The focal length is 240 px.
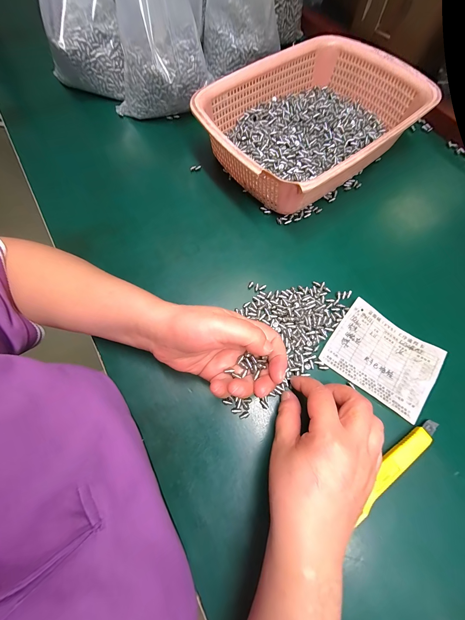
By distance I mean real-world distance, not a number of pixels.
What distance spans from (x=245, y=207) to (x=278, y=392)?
0.833 ft

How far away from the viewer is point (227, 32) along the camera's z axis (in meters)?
0.370

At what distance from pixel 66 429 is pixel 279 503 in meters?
0.167

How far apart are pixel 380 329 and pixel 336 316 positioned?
0.051 meters

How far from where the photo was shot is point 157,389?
25.2 centimetres

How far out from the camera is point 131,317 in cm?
20.6

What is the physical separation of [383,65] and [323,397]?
47.3cm

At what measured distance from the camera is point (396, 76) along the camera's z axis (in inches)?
13.48

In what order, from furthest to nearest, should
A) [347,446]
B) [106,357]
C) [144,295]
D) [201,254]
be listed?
[201,254]
[106,357]
[144,295]
[347,446]

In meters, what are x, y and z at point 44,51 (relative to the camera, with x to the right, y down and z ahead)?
(-0.386, -0.530, 0.494)

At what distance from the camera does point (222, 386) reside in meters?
0.192

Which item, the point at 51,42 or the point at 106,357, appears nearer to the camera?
the point at 106,357

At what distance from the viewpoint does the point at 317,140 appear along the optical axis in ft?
1.155

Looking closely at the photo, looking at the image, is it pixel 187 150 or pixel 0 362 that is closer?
pixel 0 362

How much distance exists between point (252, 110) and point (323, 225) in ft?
0.707

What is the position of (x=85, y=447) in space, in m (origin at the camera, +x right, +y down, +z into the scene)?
(-0.111, 0.104, 0.182)

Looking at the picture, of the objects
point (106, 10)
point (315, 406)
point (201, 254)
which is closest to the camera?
point (315, 406)

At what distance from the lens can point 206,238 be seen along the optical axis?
1.060ft

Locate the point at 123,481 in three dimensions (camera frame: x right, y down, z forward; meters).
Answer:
(-0.086, 0.135, 0.190)

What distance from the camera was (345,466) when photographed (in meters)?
0.172

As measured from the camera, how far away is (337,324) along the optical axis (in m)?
0.277

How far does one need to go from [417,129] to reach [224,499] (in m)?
0.600

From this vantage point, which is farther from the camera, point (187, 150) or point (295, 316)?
point (187, 150)
